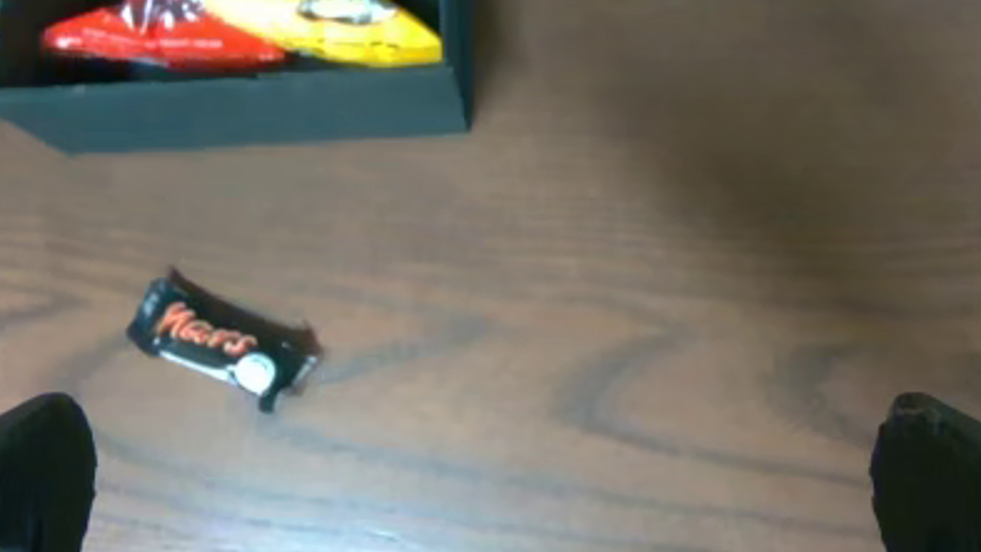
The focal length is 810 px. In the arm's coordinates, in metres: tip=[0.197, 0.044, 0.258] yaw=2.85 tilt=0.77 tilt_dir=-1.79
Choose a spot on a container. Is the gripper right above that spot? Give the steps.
Container: at (225, 106)
Going straight down, the gripper lands at: (524, 450)
Offset right in the picture ≈ -0.126 m
Offset up in the picture ≈ 0.140 m
Picture right, in the arm's axes = (cos(yaw), sin(yaw)) = (cos(2.85), sin(2.85)) = (-0.958, 0.287)
Picture up, in the arm's axes = (-sin(yaw), cos(yaw)) = (-0.287, -0.958)
Move = offset right * picture right + offset up * picture up = -0.126 * (-0.958, 0.287) + 0.140 * (-0.287, -0.958) = (0.081, -0.170) m
Goal = tip + move = (0.197, 0.044) + (0.081, -0.170) = (0.278, -0.126) m
Distance to move = sqrt(0.081^2 + (-0.170)^2) = 0.188 m
Lined up (within 0.02 m)? 0.188 >= 0.02, so no
